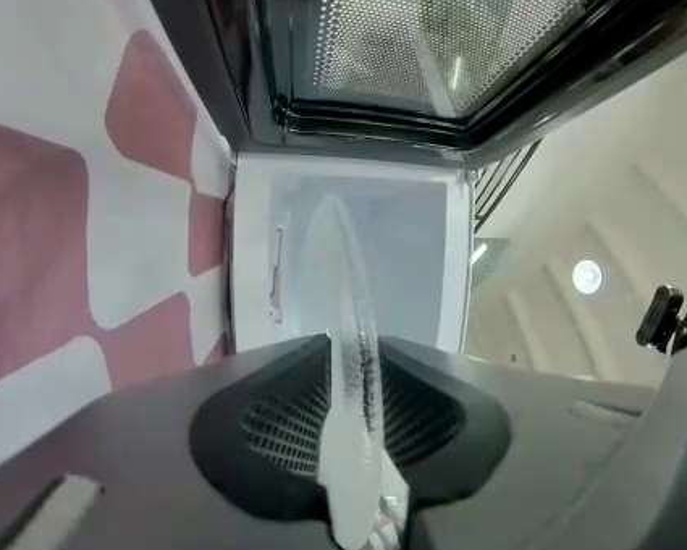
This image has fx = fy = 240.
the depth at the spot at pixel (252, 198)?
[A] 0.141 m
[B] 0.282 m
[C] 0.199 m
[C] 0.199 m

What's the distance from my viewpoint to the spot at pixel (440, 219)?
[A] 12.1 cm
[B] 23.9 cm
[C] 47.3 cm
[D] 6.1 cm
[B] 23.9 cm

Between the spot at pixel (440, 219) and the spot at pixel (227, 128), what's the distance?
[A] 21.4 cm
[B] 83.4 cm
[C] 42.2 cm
[A] 21.4 cm

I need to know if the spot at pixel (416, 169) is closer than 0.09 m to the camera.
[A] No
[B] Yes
[A] No

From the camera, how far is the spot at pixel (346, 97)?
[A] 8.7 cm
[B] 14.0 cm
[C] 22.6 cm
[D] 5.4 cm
[B] 14.0 cm

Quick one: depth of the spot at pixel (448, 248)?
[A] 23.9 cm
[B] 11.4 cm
[A] 23.9 cm

